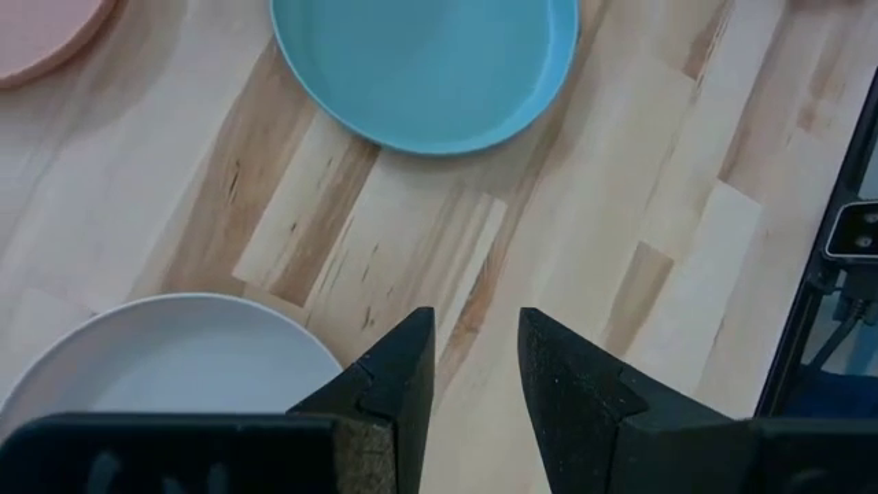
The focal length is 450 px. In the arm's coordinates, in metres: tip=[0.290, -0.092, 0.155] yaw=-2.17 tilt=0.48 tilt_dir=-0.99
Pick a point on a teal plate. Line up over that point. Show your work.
Teal plate: pixel (434, 73)
Spot straight below the gripper: (406, 306)
Offset right in the picture: about 0.017 m
Offset up in the picture: about 0.147 m
Picture right, in the arm's axes = (cos(yaw), sin(yaw)) = (cos(-2.17), sin(-2.17)) = (-0.564, -0.826)
Picture up, in the arm's axes = (-sin(yaw), cos(yaw)) = (0.826, -0.564)
Move = offset right * picture right + offset up * picture up = 0.017 * (-0.564, -0.826) + 0.147 * (0.826, -0.564) = (0.112, -0.097) m
Target = tip + move = (0.290, -0.092) + (0.112, -0.097) = (0.402, -0.189) m
Distance to move = sqrt(0.112^2 + (-0.097)^2) = 0.148 m
Already lined up (within 0.02 m)? 0.148 >= 0.02, so no
